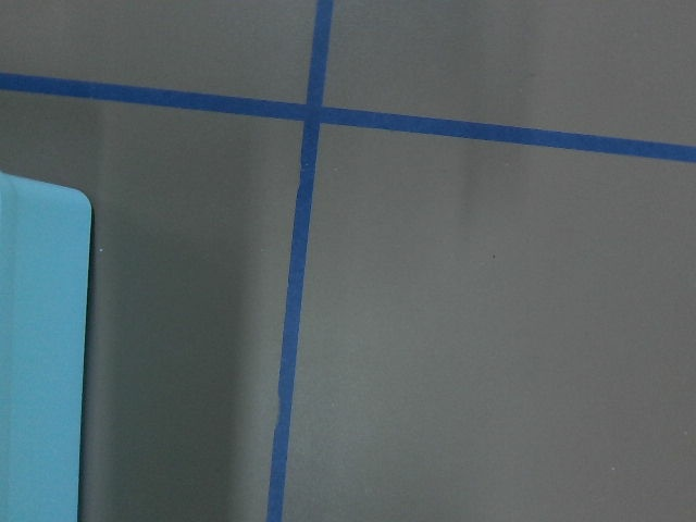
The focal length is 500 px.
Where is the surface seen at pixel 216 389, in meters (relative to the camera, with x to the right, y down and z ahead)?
(-0.085, 0.084, 0.323)

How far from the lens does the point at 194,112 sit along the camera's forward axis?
11.90 inches

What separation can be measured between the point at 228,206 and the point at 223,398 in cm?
12.4

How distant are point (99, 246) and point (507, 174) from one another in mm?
256

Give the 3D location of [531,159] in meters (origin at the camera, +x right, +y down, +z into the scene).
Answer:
(0.112, -0.061, 0.308)

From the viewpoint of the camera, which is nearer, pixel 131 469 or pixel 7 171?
pixel 7 171

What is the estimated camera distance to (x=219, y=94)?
11.86 inches

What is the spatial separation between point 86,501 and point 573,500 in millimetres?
325

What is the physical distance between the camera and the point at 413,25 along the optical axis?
298 millimetres

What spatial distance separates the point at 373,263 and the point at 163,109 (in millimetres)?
158

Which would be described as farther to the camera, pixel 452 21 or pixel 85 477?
pixel 85 477

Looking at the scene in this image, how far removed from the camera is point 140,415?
325 millimetres

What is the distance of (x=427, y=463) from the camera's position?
331 mm

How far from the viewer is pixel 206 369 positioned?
1.055 feet

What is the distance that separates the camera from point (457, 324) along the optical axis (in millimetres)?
320

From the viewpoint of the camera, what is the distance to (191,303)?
0.316 m

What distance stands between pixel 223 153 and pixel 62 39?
115 millimetres

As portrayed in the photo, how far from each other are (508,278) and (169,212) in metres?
0.216

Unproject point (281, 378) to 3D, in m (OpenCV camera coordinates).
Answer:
(-0.043, 0.077, 0.323)

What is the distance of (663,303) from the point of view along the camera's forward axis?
32.0 centimetres

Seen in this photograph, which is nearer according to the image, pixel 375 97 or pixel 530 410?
pixel 375 97
